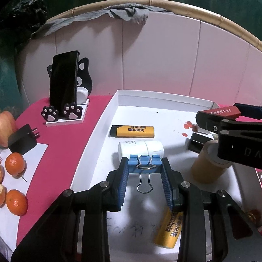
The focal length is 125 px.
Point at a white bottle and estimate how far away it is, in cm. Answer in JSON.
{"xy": [141, 148], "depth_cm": 15.8}
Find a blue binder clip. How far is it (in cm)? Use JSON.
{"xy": [144, 164], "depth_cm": 10.9}
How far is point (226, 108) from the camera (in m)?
0.146
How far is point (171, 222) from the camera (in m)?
0.108
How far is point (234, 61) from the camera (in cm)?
25.8
